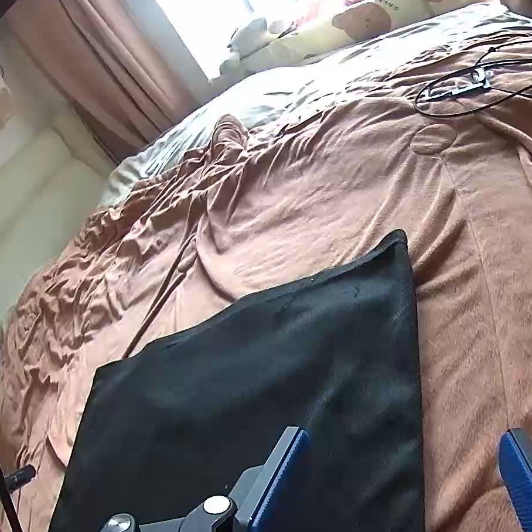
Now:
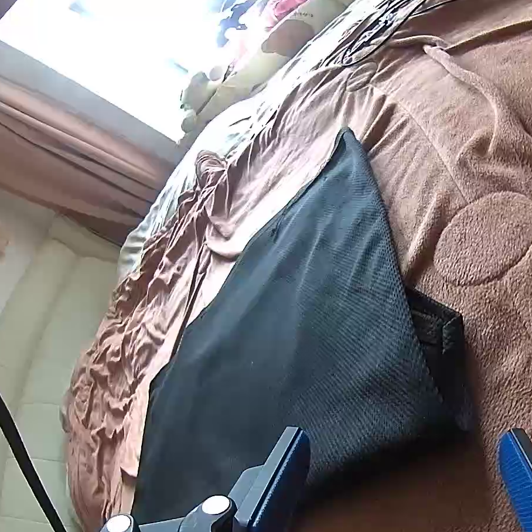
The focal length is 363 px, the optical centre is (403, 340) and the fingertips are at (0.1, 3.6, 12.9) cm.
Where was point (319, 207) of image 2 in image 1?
[341, 332]
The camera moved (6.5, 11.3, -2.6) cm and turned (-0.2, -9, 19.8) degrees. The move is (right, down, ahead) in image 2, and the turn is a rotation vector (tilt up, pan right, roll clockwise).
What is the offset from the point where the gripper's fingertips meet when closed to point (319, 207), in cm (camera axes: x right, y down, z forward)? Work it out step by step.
In image 1: (341, 332)
Lens distortion: too large to triangulate
Depth ≈ 30.8 cm
Right of the camera ≈ -7.7 cm
Down from the camera ≈ -12.2 cm
From the fingertips = (right, down, depth) - fingertips = (-7.7, -12.2, 30.8) - (0.1, 3.6, 12.9) = (-7.8, -15.8, 17.9) cm
Would closing now pinch that exact spot? no
